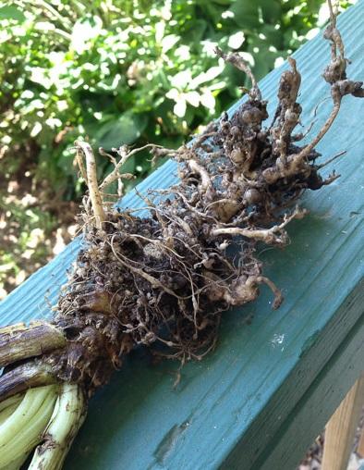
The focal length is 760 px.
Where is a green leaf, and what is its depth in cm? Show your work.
Pixel: (120, 130)
Opposite edges: (96, 141), (147, 118)
Apparent size = sqrt((147 - 96)^2 + (141 - 118)^2) = 56 px
True size ≈ 10.0 cm
Depth = focal length * true size / apparent size = 760 * 10.0 / 56 = 135.7 cm
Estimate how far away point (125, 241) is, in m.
0.691
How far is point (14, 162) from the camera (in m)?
1.676
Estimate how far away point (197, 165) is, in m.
0.728
